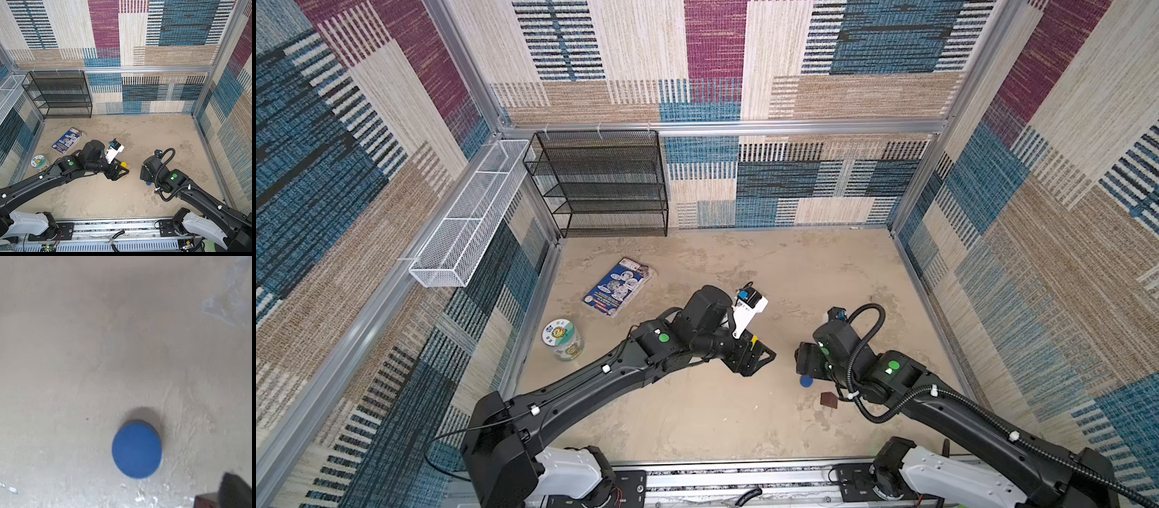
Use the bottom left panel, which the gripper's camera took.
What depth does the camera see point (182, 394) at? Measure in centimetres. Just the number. 21.2
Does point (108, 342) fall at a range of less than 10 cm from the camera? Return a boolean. False
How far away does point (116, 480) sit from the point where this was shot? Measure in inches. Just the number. 8.7
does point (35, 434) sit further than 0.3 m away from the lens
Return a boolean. False
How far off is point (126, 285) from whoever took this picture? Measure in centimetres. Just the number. 21.2
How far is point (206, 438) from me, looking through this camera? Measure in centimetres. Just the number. 21.2
